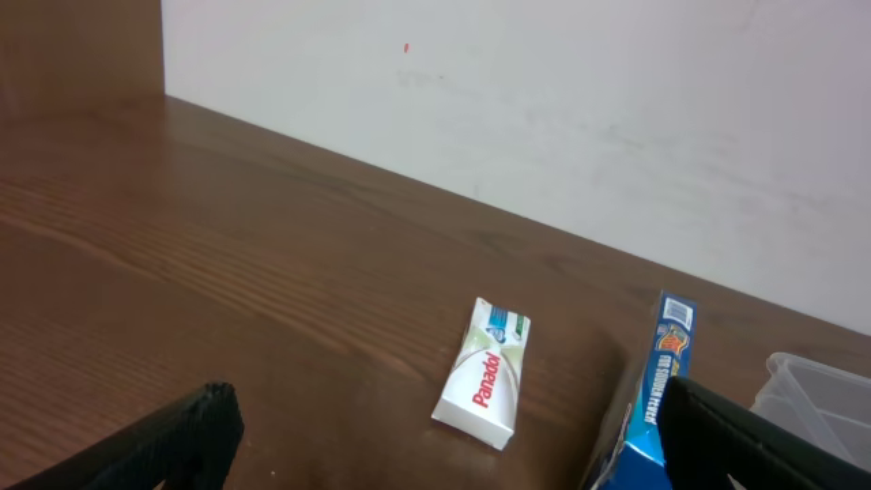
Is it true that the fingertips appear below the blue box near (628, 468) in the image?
no

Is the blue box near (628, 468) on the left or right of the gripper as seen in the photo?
right

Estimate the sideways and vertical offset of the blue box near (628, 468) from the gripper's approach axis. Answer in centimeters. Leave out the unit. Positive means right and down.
(8.4, 10.2)

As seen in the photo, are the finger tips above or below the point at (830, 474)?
above

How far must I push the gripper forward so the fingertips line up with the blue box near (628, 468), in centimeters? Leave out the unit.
6.0

